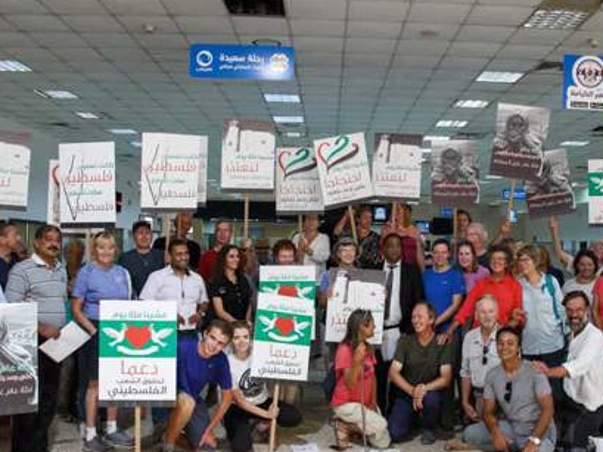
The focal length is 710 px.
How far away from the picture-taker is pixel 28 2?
8.36 meters

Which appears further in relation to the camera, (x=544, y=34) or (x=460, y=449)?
(x=544, y=34)

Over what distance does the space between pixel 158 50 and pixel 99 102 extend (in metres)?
4.23

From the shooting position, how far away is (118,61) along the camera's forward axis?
35.6 ft

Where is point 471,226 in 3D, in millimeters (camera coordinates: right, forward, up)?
(1695, 6928, -1)

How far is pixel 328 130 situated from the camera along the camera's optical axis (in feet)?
54.3

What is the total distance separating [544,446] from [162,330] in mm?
2689

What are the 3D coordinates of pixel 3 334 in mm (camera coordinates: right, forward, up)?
(-1837, 4518, -681)

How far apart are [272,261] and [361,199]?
3.45 feet

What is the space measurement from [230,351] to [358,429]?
47.0 inches

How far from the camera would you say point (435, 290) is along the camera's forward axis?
6.14 metres

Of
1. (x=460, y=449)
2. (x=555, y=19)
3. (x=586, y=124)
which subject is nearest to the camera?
(x=460, y=449)

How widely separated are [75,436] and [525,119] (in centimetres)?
511

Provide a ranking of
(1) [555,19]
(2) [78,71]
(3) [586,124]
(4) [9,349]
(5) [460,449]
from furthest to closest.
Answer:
(3) [586,124]
(2) [78,71]
(1) [555,19]
(5) [460,449]
(4) [9,349]

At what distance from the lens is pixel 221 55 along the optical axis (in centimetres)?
907

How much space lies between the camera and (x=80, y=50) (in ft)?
34.0

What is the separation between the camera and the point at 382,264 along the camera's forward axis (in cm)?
643

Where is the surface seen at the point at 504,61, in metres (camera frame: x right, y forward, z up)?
(2.95, 10.09, 2.39)

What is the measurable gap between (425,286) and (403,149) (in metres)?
1.52

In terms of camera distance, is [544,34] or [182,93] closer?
[544,34]

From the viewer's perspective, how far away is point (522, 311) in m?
5.61

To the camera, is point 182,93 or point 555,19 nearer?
point 555,19

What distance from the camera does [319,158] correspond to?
6726 millimetres
